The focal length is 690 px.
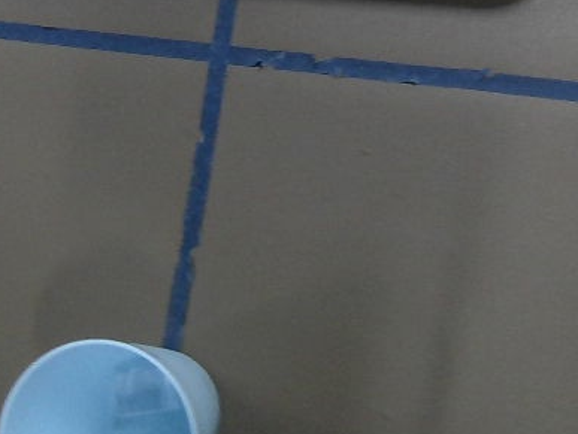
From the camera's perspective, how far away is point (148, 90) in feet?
1.172

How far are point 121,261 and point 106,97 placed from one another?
0.086 metres

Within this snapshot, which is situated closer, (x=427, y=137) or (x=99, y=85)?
(x=427, y=137)

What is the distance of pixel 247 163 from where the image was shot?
346mm

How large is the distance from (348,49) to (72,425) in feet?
0.722

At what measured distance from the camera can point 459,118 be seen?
334 millimetres

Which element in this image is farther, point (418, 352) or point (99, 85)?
point (99, 85)

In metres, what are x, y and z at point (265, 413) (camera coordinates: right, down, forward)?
(-0.011, 0.094, 0.331)

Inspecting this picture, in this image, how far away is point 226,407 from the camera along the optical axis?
1.097 ft

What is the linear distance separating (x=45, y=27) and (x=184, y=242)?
14.0 centimetres

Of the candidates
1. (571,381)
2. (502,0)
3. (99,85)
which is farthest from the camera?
(99,85)

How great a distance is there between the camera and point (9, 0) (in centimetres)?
37.3

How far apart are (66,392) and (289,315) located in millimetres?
106

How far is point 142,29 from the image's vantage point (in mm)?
361

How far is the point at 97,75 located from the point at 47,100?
30 mm

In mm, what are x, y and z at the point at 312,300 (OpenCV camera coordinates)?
(12, 40, 334)

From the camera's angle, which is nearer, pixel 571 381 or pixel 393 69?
pixel 571 381

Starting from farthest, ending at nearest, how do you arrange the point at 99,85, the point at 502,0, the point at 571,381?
the point at 99,85, the point at 502,0, the point at 571,381

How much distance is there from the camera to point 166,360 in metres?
0.280

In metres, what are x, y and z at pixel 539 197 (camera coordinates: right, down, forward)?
(0.119, -0.009, 0.326)

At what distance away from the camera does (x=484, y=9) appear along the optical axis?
1.112 feet

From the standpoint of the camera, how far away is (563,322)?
1.045 ft

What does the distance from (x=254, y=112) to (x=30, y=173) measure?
0.122 meters
